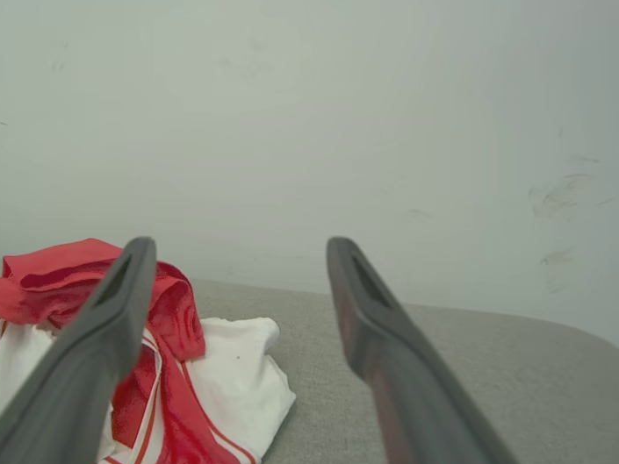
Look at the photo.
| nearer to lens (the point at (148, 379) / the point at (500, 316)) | point at (148, 379) |
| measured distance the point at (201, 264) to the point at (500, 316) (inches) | 17 |
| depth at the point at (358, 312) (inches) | 3 |
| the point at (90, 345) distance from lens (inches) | 3 |
